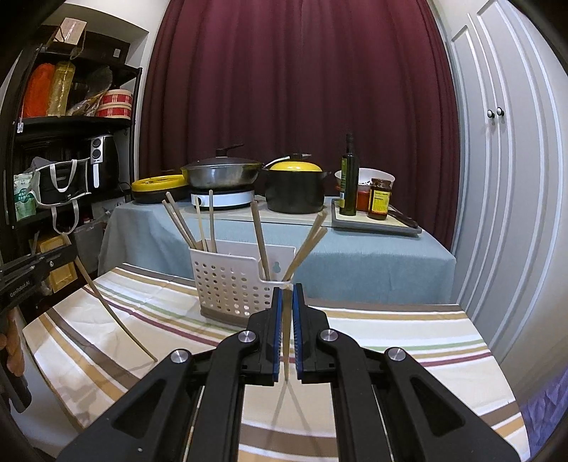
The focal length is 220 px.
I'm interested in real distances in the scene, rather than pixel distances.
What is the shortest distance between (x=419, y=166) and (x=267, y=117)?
798 millimetres

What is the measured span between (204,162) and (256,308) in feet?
1.856

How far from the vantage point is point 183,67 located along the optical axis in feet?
2.964

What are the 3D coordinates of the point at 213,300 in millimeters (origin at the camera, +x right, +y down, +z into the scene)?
(-139, 114, 386)

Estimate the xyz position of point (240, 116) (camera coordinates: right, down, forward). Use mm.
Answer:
(-249, -667, 1023)

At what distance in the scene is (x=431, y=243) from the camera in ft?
1.856

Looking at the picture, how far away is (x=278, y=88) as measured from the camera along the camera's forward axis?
3.100ft

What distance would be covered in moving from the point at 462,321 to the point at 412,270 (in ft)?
0.689

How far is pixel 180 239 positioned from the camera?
25.58 inches

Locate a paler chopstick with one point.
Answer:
(286,359)

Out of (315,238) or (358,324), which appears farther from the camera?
(358,324)

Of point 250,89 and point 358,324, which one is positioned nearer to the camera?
point 358,324

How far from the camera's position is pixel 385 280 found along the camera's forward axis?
1.805 feet

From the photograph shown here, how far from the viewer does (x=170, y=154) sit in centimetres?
110.7

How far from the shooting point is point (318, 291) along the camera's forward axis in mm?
587

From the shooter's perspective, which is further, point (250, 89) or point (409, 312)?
point (250, 89)

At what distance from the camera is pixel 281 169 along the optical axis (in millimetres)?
692

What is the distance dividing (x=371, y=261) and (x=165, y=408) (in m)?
0.567
